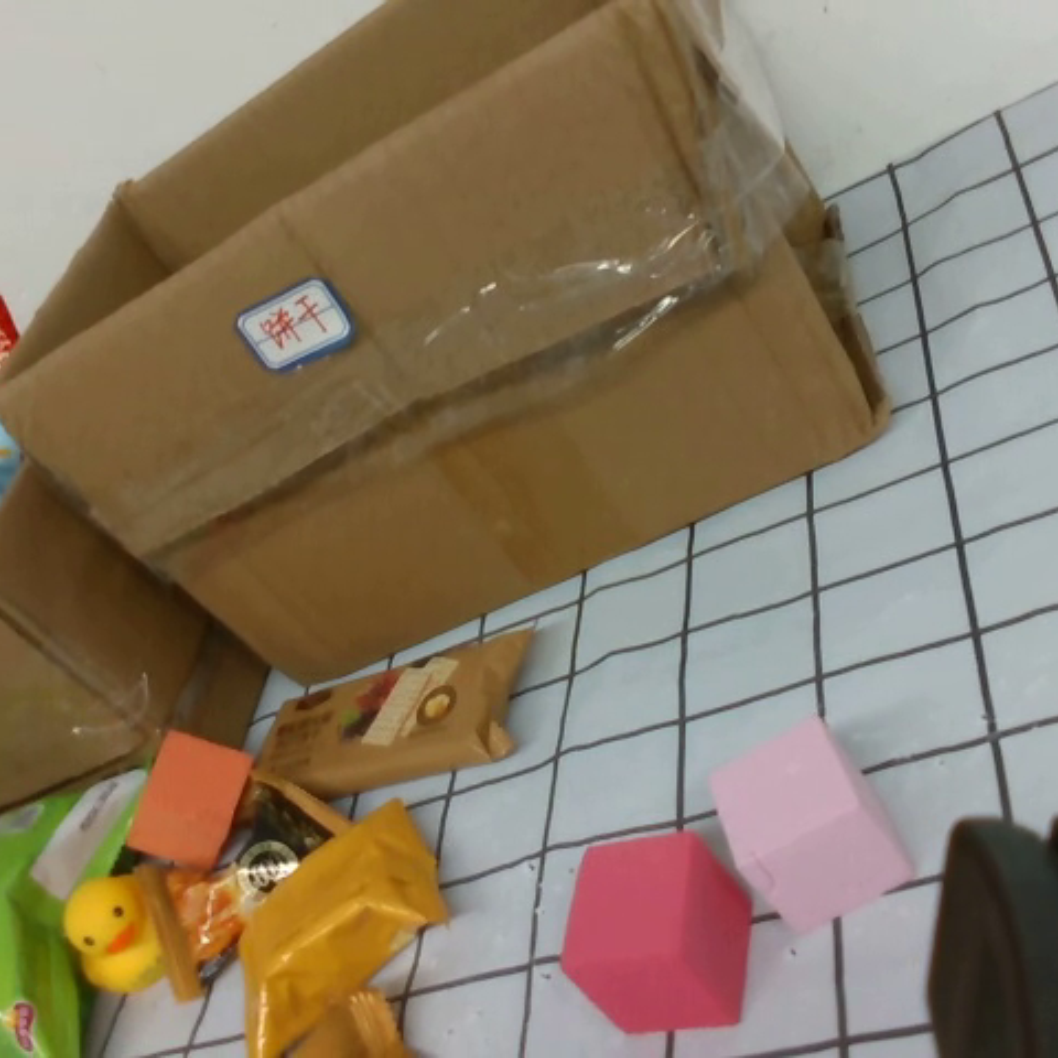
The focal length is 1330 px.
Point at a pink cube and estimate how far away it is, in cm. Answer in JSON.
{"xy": [807, 823], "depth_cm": 34.2}
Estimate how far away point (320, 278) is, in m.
0.437
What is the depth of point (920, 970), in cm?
33.5
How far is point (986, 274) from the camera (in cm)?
51.4
